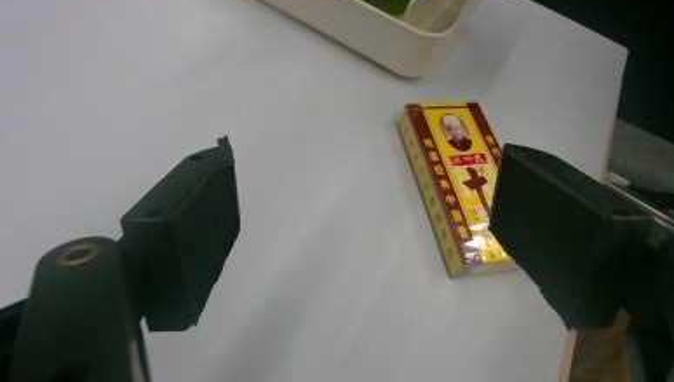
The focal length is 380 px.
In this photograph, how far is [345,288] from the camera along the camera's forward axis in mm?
212

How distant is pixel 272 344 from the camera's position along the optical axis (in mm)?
190

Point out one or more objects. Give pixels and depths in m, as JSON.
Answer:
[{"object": "box", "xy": [458, 182], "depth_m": 0.236}]

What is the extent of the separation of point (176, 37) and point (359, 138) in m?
0.165

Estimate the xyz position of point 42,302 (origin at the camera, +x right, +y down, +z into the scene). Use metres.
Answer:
(-0.046, 0.017, 0.059)

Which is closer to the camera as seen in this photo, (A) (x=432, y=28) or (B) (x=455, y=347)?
(B) (x=455, y=347)

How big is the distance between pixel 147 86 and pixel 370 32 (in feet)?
0.548

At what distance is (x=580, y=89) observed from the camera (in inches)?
13.78

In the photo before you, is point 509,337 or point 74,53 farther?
point 74,53

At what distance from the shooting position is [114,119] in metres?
0.244

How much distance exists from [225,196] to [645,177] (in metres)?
1.711

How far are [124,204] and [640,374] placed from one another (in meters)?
0.231

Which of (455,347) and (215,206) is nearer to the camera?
(215,206)

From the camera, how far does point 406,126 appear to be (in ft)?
0.869

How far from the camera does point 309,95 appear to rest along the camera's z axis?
0.285m

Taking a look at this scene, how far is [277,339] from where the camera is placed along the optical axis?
0.630 feet

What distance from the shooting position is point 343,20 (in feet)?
0.962

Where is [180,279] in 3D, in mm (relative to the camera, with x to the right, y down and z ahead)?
(-31, 17, 74)
